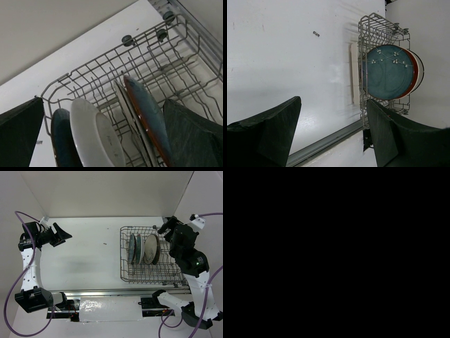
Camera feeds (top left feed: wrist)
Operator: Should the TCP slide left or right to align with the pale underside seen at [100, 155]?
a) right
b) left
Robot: b) left
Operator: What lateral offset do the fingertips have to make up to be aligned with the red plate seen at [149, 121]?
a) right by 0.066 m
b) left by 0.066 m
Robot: a) right by 0.066 m
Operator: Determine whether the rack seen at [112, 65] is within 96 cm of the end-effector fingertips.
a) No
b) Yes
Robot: b) Yes
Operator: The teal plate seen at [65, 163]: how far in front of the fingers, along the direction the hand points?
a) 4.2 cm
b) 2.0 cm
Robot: b) 2.0 cm
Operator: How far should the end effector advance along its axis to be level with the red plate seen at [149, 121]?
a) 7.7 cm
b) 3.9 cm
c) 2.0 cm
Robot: a) 7.7 cm
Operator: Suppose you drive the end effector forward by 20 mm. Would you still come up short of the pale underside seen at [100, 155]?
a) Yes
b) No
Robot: a) Yes
